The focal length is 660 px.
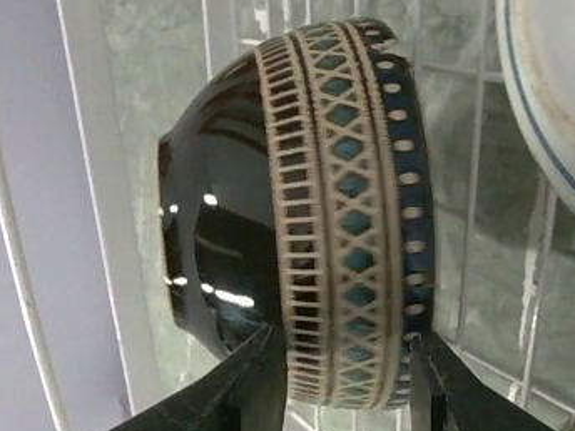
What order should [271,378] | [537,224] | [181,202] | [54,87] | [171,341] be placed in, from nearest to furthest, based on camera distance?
[271,378] → [181,202] → [537,224] → [171,341] → [54,87]

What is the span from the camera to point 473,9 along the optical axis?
223 mm

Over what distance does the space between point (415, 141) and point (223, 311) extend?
6.0 cm

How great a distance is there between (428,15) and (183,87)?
232mm

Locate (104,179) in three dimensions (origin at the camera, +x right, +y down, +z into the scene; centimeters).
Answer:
(-6.9, -1.3, 26.3)

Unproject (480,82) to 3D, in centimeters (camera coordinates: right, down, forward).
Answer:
(6.7, -4.6, 22.5)

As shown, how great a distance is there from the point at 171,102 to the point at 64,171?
0.838 ft

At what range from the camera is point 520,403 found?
0.794ft

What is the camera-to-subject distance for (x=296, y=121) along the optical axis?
0.148 m

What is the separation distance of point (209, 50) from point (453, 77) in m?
0.194

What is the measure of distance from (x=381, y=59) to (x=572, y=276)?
10.8cm

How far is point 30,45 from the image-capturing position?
62.6 cm

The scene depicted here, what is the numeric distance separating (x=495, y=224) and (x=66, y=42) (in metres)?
0.165

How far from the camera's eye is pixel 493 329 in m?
0.247

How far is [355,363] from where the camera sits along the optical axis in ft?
0.486

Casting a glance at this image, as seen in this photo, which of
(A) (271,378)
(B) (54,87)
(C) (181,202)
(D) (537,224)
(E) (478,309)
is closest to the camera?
(A) (271,378)

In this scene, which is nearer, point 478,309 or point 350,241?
point 350,241

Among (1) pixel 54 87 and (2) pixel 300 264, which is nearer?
(2) pixel 300 264

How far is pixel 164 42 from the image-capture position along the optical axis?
451 mm

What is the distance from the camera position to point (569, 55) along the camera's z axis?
3.48 inches

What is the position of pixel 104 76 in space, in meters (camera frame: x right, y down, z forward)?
(-0.066, -0.050, 0.253)

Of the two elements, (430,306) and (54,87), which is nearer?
(430,306)

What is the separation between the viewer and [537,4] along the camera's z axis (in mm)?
94
